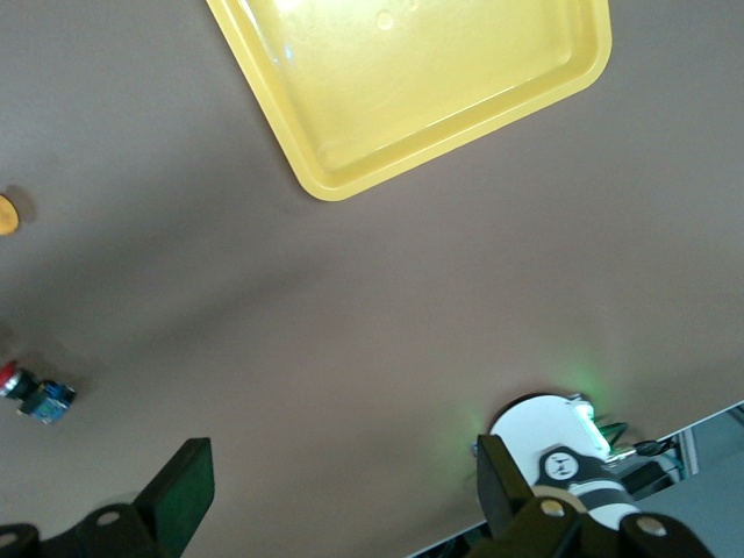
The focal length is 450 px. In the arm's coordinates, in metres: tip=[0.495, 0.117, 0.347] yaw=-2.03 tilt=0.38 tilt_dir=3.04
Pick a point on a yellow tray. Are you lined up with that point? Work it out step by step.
Yellow tray: at (370, 87)
Where the gripper would land: (315, 196)
Error right in the picture ≈ 0.059 m
Error up in the picture ≈ 0.099 m
Picture right, in the arm's axes = (cos(yaw), sin(yaw)) = (cos(-2.03), sin(-2.03)) = (-0.443, -0.896)
Picture up, in the arm's axes = (-sin(yaw), cos(yaw)) = (0.896, -0.443)
Move = error right × picture right + error up × picture up = 0.059 × (-0.443, -0.896) + 0.099 × (0.896, -0.443) = (0.063, -0.097) m
Target = tip + move = (0.495, 0.117) + (0.063, -0.097) = (0.558, 0.020) m
Distance to move = √(0.063² + (-0.097)²) = 0.116 m
Lined up (within 0.02 m)? 0.116 ≥ 0.02, so no
